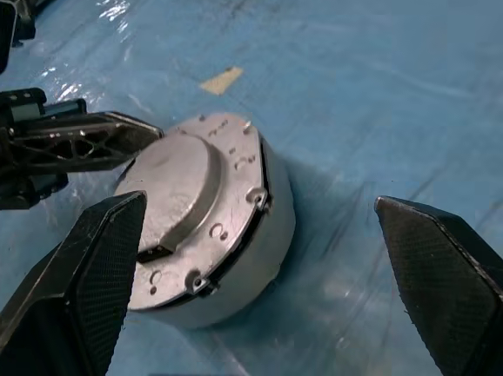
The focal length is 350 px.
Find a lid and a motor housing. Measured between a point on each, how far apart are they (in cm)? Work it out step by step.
Lid: at (208, 187), depth ≈ 12.8 cm
Motor housing: at (272, 237), depth ≈ 12.6 cm
Offset in the image plane ≈ 3.0 cm
Depth offset = 12.8 − 12.6 = 0.2 cm
Distance = √(offset in the image plane² + depth offset²) = √(3.0² + 0.2²) = 3.0 cm
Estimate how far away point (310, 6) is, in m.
0.224
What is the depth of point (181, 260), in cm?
12.1
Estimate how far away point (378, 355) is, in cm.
11.5
